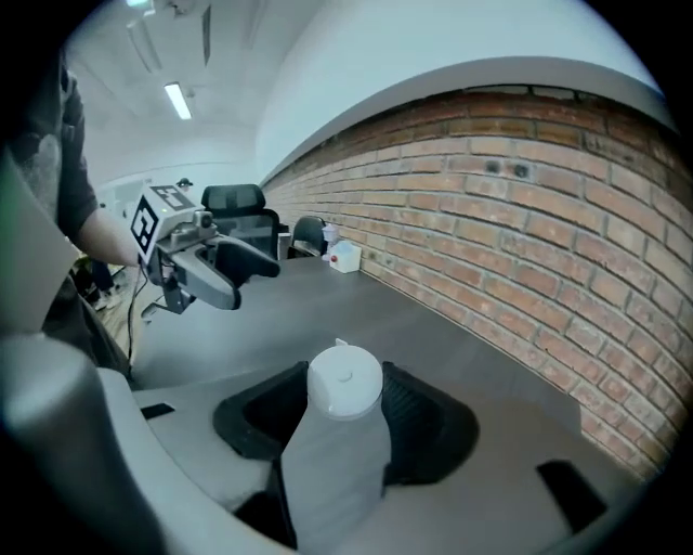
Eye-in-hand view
Measured from the camera, the spot at pixel (x=232, y=143) is 99.6 inches away.
Looking through the camera, the spot at pixel (x=225, y=213) is about 30.5 inches away.
The actual distance between the spot at pixel (x=454, y=369) and the spot at pixel (x=225, y=213) is close to 46.7 inches.
Relative to the camera, the spot at pixel (x=248, y=176) is deeper than the spot at pixel (x=454, y=369) by 108.2 inches.
The spot at pixel (x=275, y=160) appears at a camera distance of 56.0 inches.
The range from the camera to the spot at pixel (x=458, y=208) is 15.4 inches.
The segment joining the spot at pixel (x=232, y=143) and the spot at pixel (x=414, y=285) has a length of 176.8 inches.
Seen from the camera, the spot at pixel (x=414, y=285) lies at a depth of 21.9 inches.
